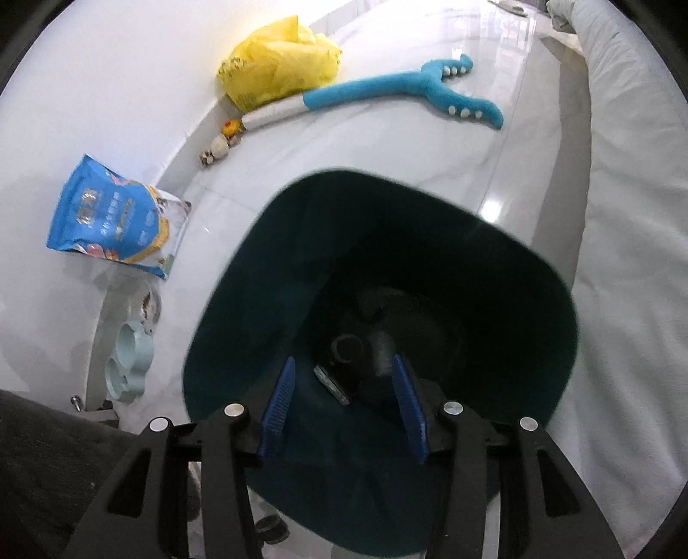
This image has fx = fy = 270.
3D distance between the surface at (367, 282) and the surface at (272, 250):
207 millimetres
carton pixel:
carton not found
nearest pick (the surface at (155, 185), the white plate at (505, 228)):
white plate not visible
